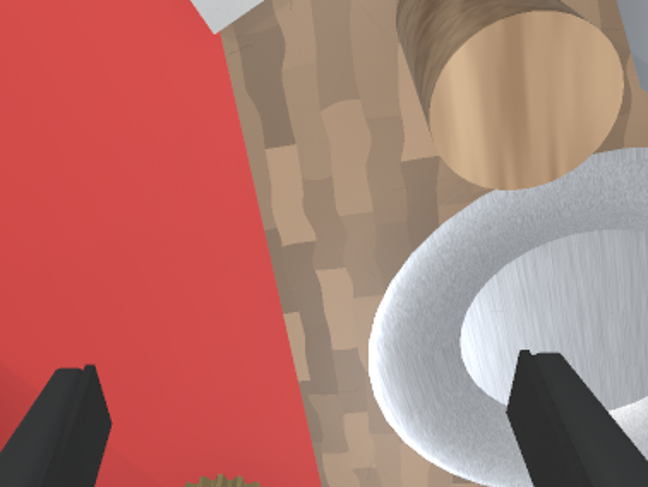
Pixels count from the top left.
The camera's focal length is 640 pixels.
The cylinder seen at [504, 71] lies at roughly 12 cm from the camera.
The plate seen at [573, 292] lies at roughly 22 cm from the camera.
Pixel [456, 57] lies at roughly 11 cm from the camera.
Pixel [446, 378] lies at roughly 24 cm from the camera.
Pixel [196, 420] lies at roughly 27 cm from the camera.
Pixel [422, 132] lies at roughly 20 cm from the camera.
